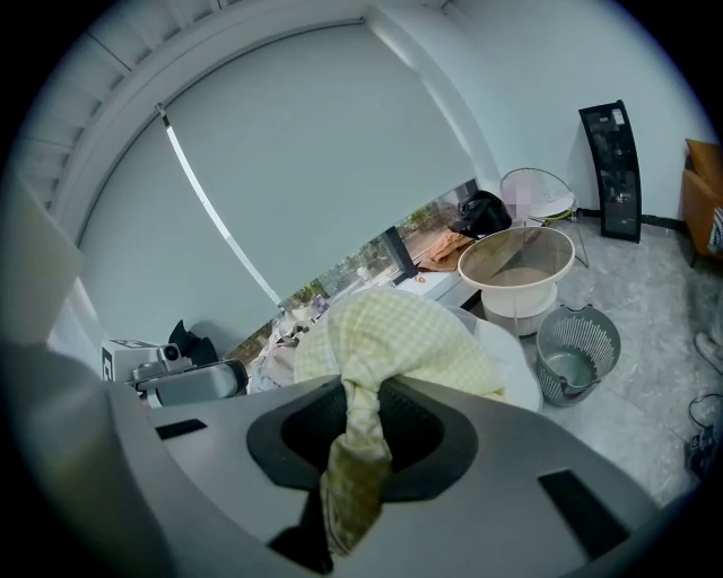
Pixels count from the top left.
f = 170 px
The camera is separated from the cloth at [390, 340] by 10.4 centimetres.
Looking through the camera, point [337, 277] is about 149.2 centimetres away.
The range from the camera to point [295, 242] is 92.7 centimetres.
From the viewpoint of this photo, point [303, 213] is 89.7 centimetres away.
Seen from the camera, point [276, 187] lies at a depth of 81.7 centimetres.
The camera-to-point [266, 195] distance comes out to 81.4 centimetres.
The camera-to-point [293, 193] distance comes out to 85.1 centimetres.
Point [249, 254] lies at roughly 87.2 centimetres from the camera.
